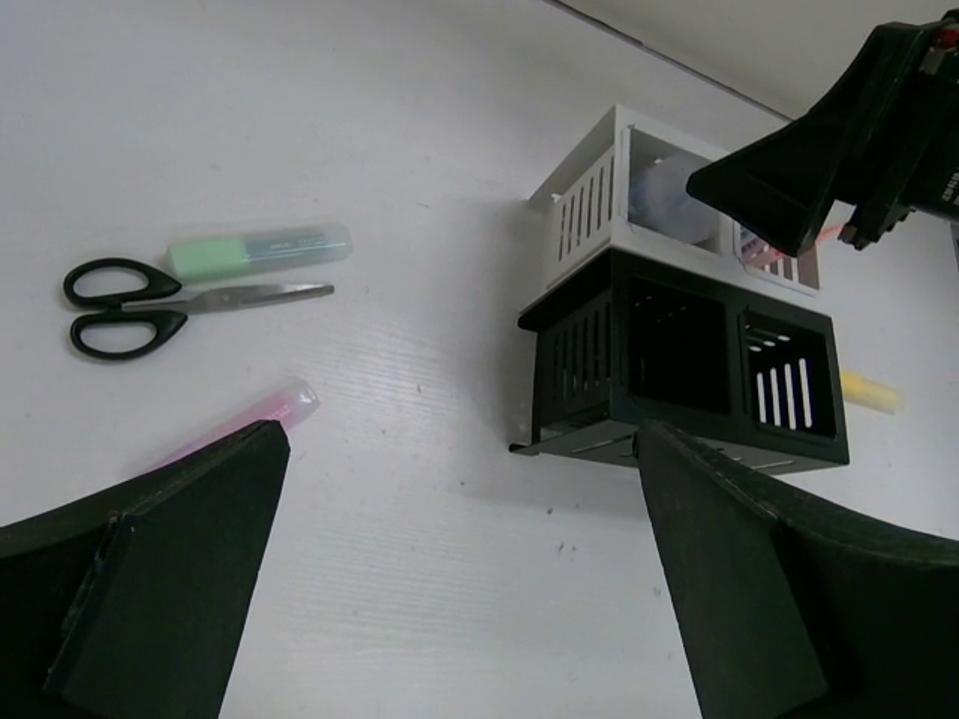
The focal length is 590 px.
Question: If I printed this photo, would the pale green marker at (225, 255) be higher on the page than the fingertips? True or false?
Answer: true

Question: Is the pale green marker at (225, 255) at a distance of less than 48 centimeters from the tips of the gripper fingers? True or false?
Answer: true

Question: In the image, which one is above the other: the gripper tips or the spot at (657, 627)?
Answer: the gripper tips

